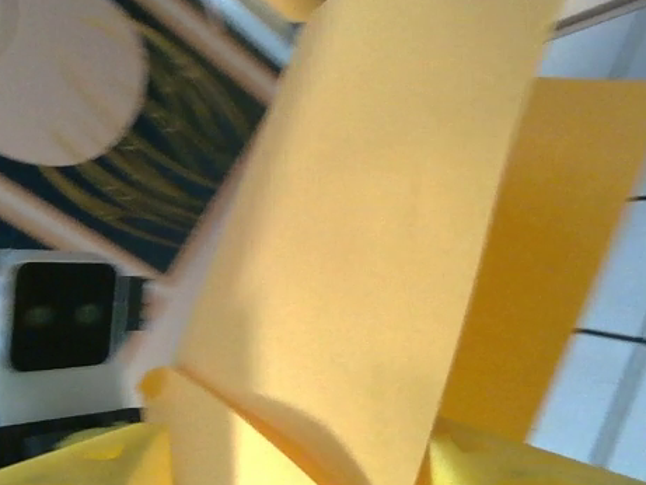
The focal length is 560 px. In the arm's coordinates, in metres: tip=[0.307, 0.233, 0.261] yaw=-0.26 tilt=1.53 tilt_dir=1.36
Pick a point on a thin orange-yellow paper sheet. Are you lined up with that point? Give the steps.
Thin orange-yellow paper sheet: pixel (324, 330)
Where the gripper would land if lowered vertically: (315, 468)
Error right in the picture ≈ 0.014 m
Error up in the picture ≈ 0.016 m
Picture right, in the arm's axes = (cos(yaw), sin(yaw)) = (cos(-0.26), sin(-0.26)) = (0.966, -0.257)
Picture up, in the arm's axes = (-sin(yaw), cos(yaw)) = (0.257, 0.966)
Move = error right × picture right + error up × picture up = 0.014 × (0.966, -0.257) + 0.016 × (0.257, 0.966) = (0.018, 0.012) m
Goal = tip + move = (0.307, 0.233) + (0.018, 0.012) = (0.325, 0.245) m
Length of the move = √(0.018² + 0.012²) = 0.022 m
Lined up (within 0.02 m)? 0.022 ≥ 0.02, so no
